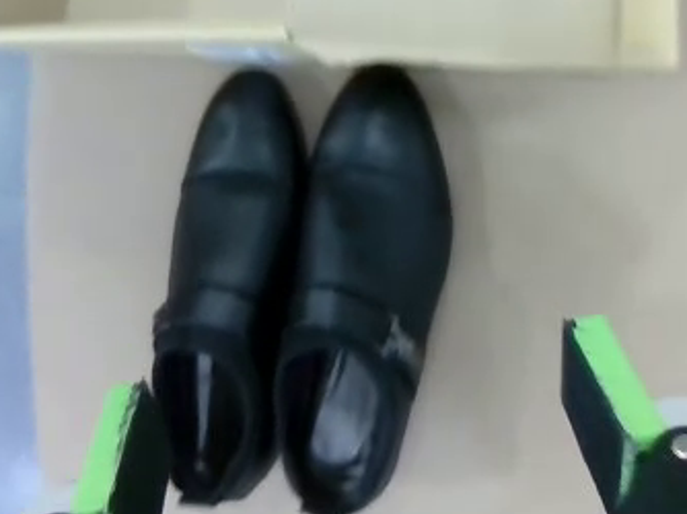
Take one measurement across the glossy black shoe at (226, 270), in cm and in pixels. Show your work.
Physical size ≈ 26.9 cm
Opposite edges: (202, 504), (248, 73)
Size in pixels = sqrt((248 - 202)^2 + (504 - 73)^2) = 433 px
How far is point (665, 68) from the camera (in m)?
0.42
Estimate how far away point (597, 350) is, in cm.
11.7
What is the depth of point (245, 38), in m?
0.37
